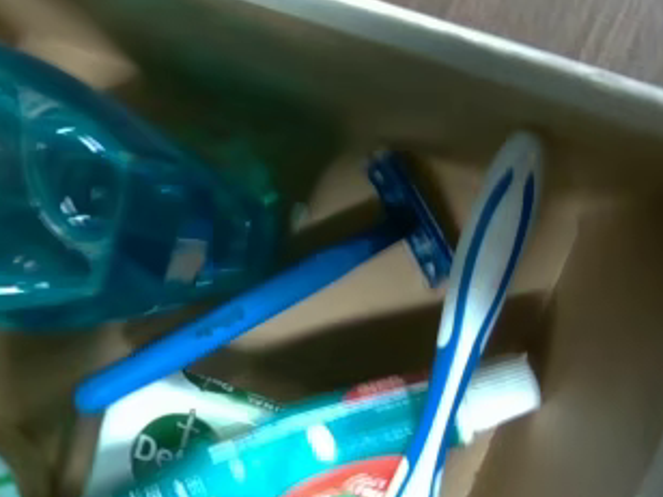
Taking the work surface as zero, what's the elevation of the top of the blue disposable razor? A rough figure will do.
2 centimetres
